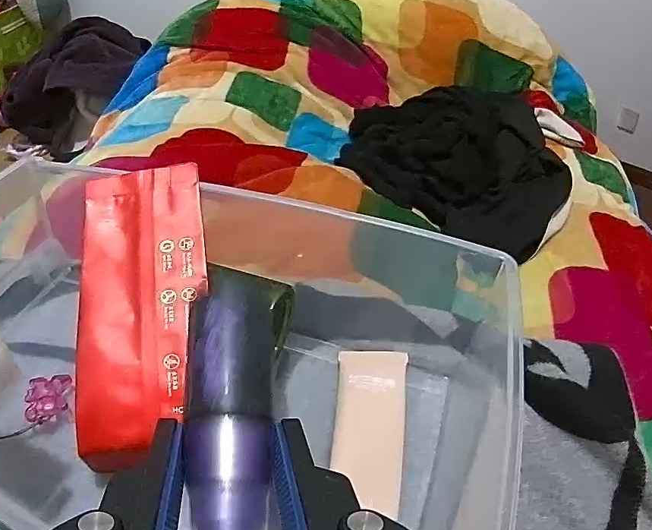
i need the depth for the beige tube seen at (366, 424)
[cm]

Roughly 18.8 centimetres from the viewpoint.

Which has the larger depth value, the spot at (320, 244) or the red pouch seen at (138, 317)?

The more distant is the spot at (320, 244).

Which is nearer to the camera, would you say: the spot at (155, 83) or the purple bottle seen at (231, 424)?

the purple bottle seen at (231, 424)

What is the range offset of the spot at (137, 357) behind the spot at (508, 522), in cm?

6.6 centimetres, approximately.

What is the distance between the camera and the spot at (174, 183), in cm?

Looks like 20.0 centimetres.

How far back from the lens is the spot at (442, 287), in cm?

I'd say 20.0 centimetres.

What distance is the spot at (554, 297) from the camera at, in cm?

It's roughly 44.0 centimetres from the lens.

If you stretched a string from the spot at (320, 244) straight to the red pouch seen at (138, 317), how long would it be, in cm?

Around 8.3 centimetres.

